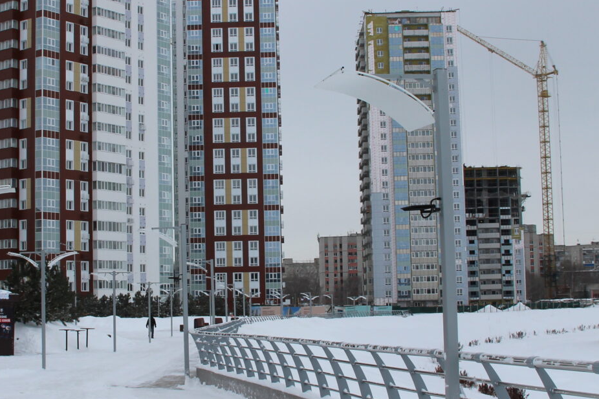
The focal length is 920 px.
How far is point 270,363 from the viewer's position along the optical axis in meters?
18.6

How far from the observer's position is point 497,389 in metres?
8.77

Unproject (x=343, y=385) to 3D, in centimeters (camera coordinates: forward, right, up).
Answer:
(1398, 66, -283)

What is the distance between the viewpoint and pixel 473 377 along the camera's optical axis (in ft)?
32.9

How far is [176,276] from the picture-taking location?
71.9 meters

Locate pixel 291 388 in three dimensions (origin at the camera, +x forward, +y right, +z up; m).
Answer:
(17.16, -0.16, -3.56)

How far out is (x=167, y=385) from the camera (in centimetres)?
2408

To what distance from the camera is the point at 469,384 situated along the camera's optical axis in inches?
865

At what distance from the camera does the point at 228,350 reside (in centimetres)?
2390

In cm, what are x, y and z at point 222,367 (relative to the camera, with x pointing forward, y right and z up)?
(2521, -215, -467)

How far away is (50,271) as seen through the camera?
59162 millimetres

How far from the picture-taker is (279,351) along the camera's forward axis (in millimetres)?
17907
